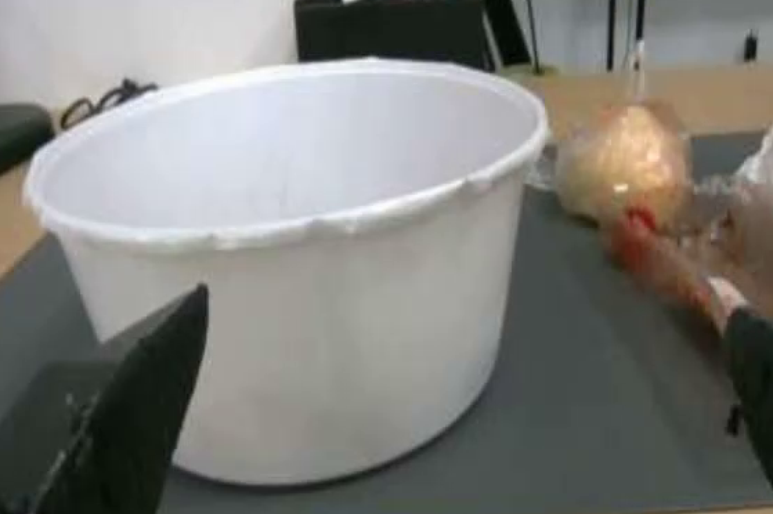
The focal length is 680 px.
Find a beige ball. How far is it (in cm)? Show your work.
Pixel: (631, 163)
Edge pixels: (559, 160), (689, 166)
Size in the image = √((689 - 559)² + (166 - 160)²) = 130 px
True size ≈ 8.7 cm
Depth = focal length × true size / size in the image = 680 × 8.7 / 130 = 45.5 cm
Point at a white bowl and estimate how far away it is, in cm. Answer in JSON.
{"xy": [257, 152], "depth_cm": 42.3}
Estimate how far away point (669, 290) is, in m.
0.393
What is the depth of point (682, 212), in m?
0.442
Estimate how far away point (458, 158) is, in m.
0.372
